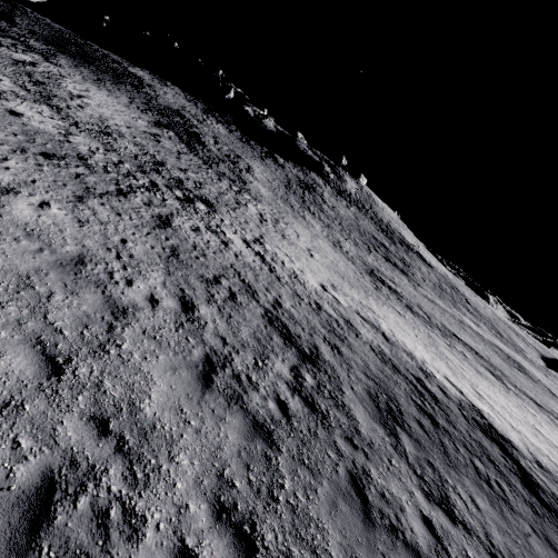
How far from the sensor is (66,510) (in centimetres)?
413

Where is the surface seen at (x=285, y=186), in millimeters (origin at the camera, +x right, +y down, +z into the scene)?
(787, -12615, 50158)

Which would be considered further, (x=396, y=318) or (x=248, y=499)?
(x=396, y=318)

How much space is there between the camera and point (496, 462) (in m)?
12.0

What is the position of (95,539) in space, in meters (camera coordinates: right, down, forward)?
(-2.24, 3.17, 4.05)

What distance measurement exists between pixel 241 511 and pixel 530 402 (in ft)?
92.9

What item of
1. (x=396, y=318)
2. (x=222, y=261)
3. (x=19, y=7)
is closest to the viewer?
(x=222, y=261)

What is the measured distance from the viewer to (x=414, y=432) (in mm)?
10744

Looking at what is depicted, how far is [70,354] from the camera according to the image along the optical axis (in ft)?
20.0

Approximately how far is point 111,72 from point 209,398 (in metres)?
52.5

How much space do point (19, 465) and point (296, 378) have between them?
258 inches

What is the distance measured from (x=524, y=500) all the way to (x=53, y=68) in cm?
4390

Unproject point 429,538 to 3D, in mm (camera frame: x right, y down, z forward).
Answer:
(3183, 5496, 7194)

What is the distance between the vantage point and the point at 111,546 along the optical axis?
4.09 m

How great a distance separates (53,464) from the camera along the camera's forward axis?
176 inches

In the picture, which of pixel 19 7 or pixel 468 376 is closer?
pixel 468 376

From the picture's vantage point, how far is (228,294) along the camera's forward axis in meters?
11.8

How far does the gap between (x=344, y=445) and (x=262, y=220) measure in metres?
21.7

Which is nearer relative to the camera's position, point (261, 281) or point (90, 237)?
point (90, 237)

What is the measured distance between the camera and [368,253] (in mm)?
46780

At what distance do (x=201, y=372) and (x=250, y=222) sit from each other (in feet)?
59.6

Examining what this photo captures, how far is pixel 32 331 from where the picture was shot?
19.8ft

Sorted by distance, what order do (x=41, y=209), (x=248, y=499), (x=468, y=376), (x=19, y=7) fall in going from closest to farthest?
(x=248, y=499)
(x=41, y=209)
(x=468, y=376)
(x=19, y=7)
